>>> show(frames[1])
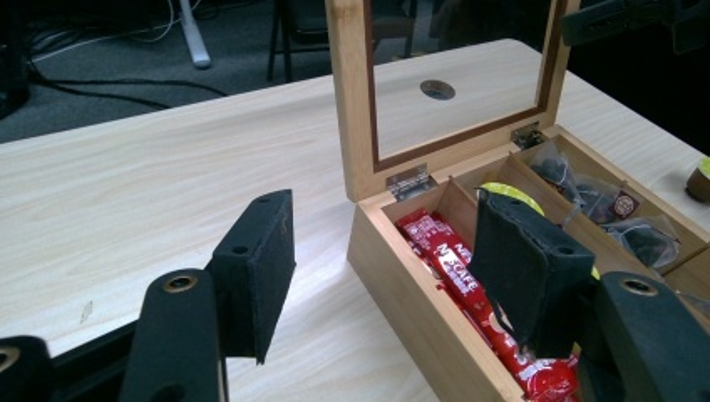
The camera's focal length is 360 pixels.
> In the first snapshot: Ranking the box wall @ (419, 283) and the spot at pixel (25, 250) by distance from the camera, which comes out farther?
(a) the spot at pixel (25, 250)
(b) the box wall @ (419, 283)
(a)
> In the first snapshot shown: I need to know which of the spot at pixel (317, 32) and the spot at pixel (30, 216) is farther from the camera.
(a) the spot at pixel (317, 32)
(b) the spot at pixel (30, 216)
(a)
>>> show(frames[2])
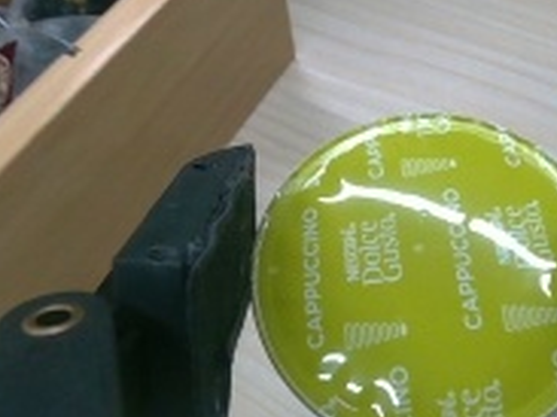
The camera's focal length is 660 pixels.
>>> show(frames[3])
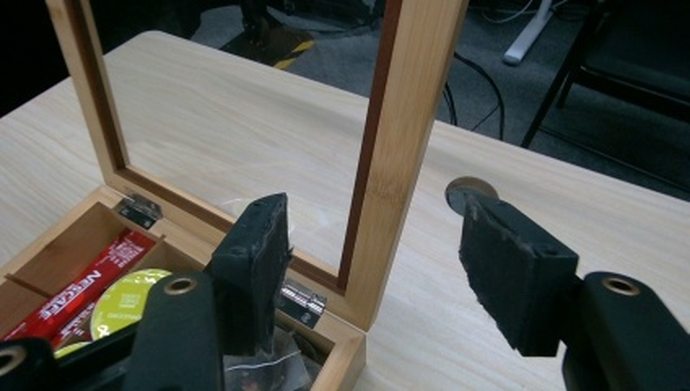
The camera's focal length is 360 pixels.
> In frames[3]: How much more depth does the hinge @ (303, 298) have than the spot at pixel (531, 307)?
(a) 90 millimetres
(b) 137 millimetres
(b)
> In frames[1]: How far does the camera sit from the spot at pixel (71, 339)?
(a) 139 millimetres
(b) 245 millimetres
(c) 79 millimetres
(b)
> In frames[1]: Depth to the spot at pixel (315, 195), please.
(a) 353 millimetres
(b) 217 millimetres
(a)
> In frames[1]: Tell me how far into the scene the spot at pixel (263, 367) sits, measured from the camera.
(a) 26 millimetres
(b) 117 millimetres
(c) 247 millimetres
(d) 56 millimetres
(c)
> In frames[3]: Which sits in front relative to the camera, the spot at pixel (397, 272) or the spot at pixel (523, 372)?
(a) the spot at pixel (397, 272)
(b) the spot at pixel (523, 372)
(b)
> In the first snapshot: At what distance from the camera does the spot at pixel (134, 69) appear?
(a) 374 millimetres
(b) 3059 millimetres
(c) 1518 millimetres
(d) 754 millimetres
(c)
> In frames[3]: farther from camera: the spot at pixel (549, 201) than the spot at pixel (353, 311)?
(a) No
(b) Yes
(b)
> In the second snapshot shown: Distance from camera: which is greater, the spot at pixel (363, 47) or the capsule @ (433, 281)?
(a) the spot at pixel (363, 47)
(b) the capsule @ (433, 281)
(a)
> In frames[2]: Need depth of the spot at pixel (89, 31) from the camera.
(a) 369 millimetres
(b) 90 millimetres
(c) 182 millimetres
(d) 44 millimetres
(c)
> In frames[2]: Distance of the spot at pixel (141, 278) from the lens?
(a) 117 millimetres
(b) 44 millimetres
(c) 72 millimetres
(c)
